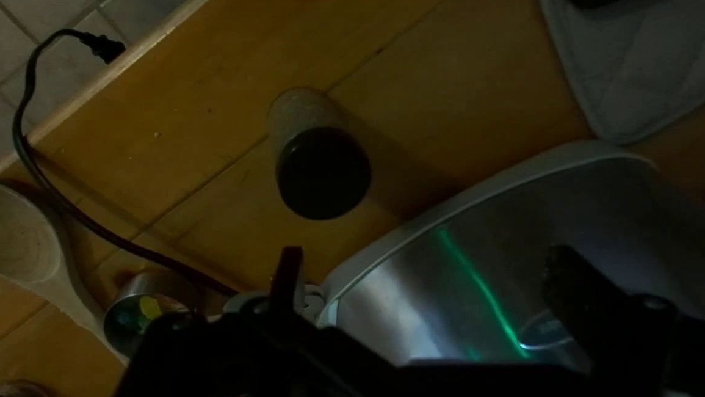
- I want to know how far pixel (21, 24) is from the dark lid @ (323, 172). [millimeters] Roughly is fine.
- 1092 mm.
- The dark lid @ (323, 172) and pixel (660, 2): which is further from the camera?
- Pixel (660, 2).
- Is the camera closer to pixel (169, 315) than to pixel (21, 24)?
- Yes.
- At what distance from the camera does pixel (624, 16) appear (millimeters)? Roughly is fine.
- 294 mm.
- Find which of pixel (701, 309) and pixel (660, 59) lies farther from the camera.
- Pixel (660, 59).
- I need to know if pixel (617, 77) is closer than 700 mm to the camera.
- Yes.
